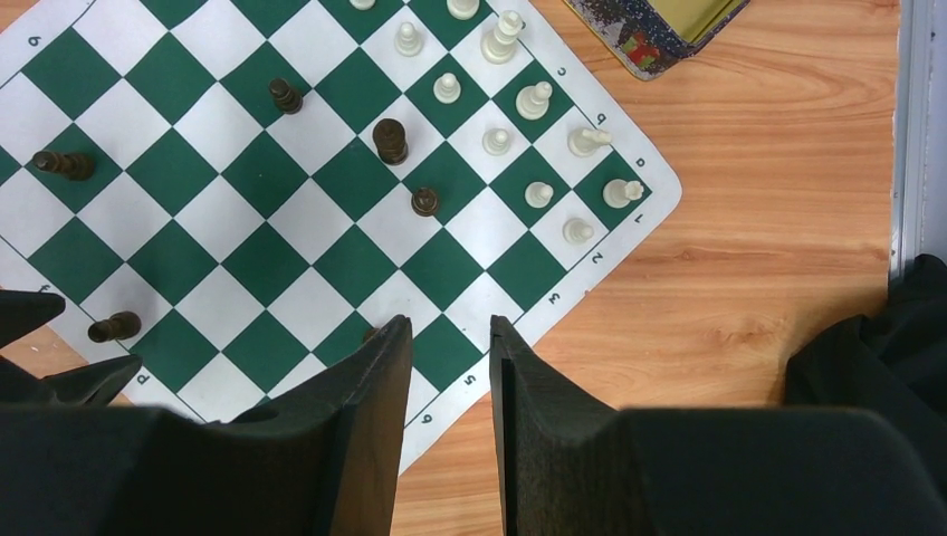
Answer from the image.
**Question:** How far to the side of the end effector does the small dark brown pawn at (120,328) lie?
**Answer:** 7.5 inches left

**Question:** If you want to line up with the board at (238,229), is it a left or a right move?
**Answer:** Left

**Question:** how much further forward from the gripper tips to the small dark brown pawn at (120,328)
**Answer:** 2.5 inches

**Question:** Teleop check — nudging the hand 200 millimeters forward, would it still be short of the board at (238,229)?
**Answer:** No

